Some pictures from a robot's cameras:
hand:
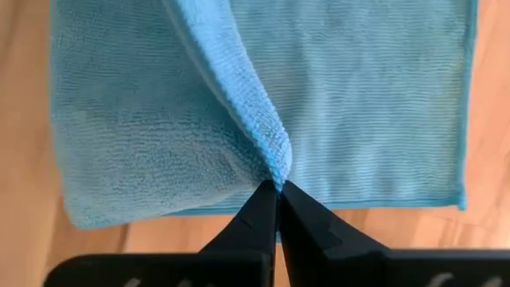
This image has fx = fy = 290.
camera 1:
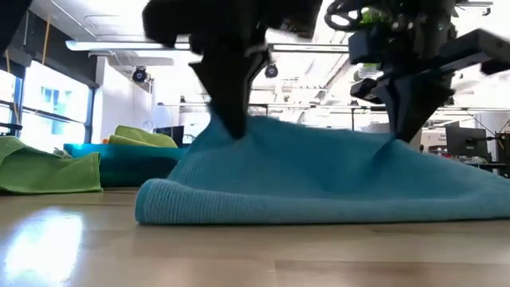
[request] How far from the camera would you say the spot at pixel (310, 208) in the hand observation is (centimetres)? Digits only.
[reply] 8.1
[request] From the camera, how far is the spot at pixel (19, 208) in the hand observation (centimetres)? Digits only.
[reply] 16.6
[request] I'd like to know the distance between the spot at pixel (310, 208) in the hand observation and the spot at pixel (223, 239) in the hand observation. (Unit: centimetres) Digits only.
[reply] 2.9
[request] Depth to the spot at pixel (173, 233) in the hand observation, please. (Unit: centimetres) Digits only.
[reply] 17.4
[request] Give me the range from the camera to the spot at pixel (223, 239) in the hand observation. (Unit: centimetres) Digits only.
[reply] 6.3
